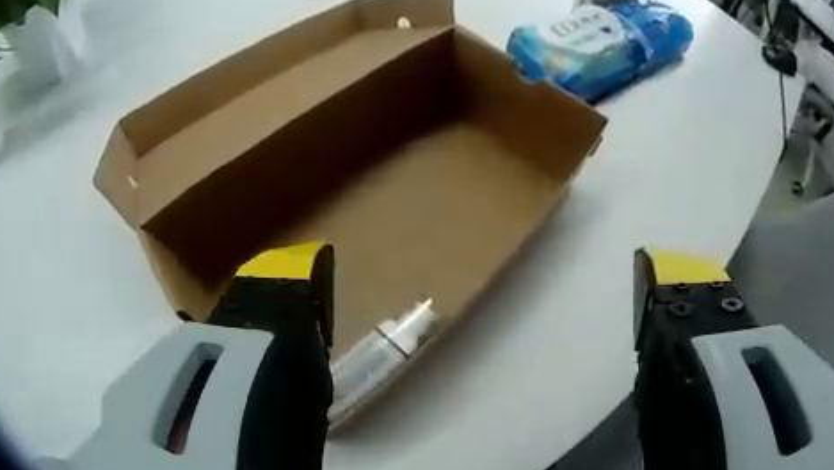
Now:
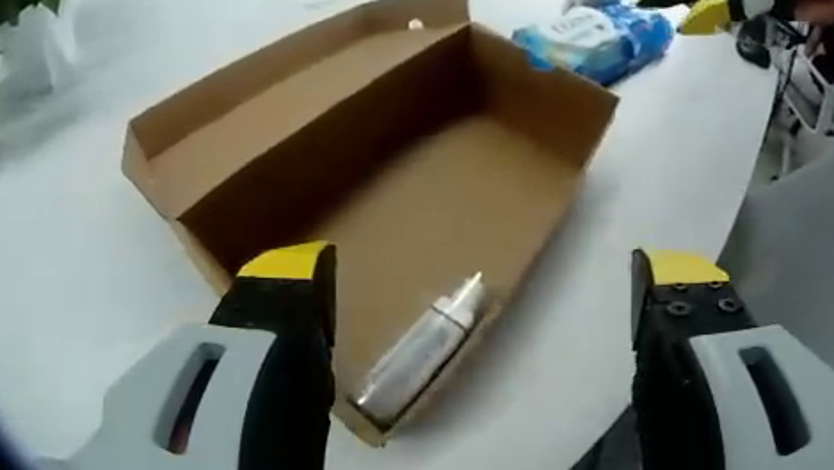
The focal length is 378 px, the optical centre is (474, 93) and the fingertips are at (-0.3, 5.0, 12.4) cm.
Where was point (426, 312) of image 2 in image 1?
[370, 333]
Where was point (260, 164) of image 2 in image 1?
[227, 173]
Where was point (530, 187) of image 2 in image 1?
[507, 202]
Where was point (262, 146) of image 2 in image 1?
[231, 154]
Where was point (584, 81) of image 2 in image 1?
[569, 95]
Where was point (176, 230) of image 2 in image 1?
[141, 238]
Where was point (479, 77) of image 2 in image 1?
[464, 83]
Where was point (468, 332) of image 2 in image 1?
[408, 356]
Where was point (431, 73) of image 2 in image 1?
[410, 79]
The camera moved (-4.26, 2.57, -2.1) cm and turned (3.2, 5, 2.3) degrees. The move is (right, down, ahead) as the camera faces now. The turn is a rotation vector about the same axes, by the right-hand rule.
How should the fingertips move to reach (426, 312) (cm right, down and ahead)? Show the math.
In image 1: (370, 333)
Lens distortion: too large to triangulate
Depth ≈ 19.8 cm
Right of the camera ≈ -2.9 cm
Down from the camera ≈ 13.2 cm
Offset = (right, down, depth) - fingertips = (-2.9, 13.2, 19.8) - (-0.3, 5.0, 12.4) = (-2.6, 8.2, 7.4) cm
Is that point where the fingertips would close? no
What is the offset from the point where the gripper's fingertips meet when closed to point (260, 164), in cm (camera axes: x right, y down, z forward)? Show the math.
In image 1: (227, 173)
Lens distortion: too large to triangulate
Depth ≈ 19.3 cm
Right of the camera ≈ -12.5 cm
Down from the camera ≈ 4.2 cm
Offset = (right, down, depth) - fingertips = (-12.5, 4.2, 19.3) - (-0.3, 5.0, 12.4) = (-12.2, -0.8, 6.9) cm
Is that point where the fingertips would close? no
